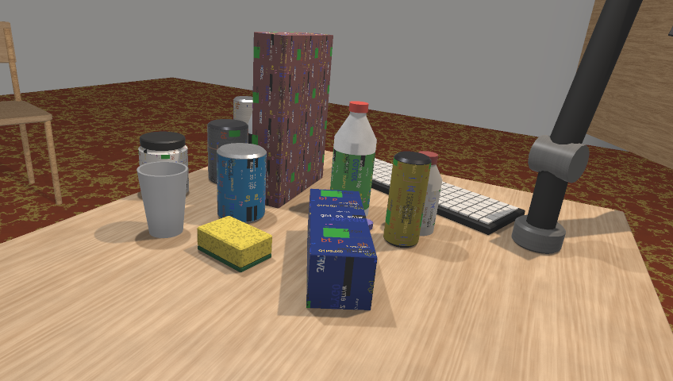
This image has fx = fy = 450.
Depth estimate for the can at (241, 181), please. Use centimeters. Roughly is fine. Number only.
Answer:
66
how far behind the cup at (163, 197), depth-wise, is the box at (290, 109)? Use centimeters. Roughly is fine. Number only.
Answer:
12
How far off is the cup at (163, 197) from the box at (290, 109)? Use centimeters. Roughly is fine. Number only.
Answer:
24
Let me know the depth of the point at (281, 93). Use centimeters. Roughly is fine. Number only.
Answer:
69
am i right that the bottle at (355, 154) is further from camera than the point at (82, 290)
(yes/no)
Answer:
Yes
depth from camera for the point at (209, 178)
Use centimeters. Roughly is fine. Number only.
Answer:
85
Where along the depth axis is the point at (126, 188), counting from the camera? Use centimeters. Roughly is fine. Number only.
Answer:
258
